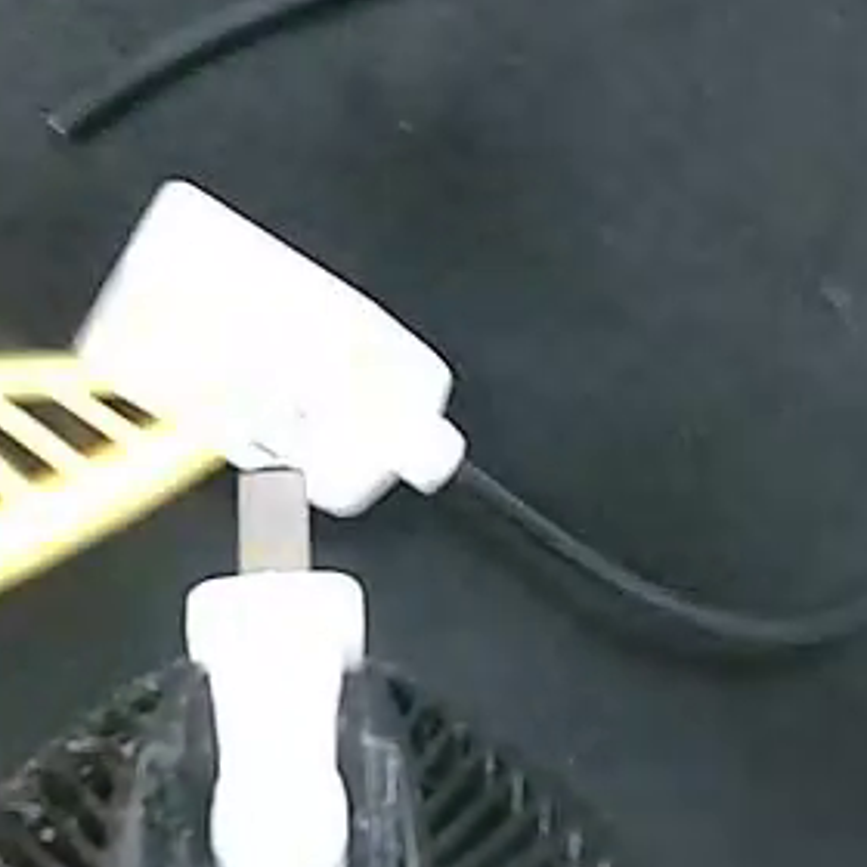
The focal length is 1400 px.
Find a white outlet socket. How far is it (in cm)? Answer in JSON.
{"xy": [283, 373], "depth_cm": 20.6}
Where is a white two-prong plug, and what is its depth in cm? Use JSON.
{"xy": [274, 849], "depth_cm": 10.8}
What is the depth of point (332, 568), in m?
0.233
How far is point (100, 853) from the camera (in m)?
0.102
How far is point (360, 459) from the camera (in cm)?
21.0
